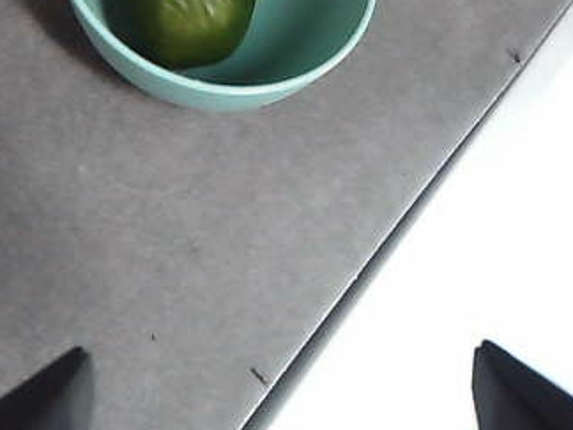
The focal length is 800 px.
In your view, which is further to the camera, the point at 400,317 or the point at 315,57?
the point at 400,317

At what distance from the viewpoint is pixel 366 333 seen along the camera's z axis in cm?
34.7

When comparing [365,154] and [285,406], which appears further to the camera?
[365,154]

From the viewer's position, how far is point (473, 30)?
0.410 meters

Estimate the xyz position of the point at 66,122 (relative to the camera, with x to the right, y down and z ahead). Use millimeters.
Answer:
(-85, -36, 310)

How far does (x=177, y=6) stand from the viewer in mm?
291

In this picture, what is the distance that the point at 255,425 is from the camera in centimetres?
31.9

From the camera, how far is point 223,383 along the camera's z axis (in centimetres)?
31.5

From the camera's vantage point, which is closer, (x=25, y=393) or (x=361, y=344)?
(x=25, y=393)

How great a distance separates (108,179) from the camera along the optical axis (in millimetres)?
313

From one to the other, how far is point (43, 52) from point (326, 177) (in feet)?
0.425

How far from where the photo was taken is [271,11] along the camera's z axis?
343 mm

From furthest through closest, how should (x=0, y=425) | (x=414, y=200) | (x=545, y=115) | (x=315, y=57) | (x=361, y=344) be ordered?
(x=545, y=115)
(x=414, y=200)
(x=361, y=344)
(x=315, y=57)
(x=0, y=425)

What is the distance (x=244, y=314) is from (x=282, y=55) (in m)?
0.108

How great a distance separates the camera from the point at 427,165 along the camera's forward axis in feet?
1.243

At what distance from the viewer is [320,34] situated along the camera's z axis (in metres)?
0.327

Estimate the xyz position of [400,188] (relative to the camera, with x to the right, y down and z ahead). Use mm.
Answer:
(53, -12, 370)

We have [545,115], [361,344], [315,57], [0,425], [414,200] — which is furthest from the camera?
[545,115]

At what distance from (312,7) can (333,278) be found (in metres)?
0.116

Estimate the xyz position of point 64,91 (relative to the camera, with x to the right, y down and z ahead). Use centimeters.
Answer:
(-8.7, -4.9, 31.3)

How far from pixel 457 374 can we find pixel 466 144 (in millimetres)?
111

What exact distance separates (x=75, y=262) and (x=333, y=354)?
0.113m

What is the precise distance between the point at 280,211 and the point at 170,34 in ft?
0.295
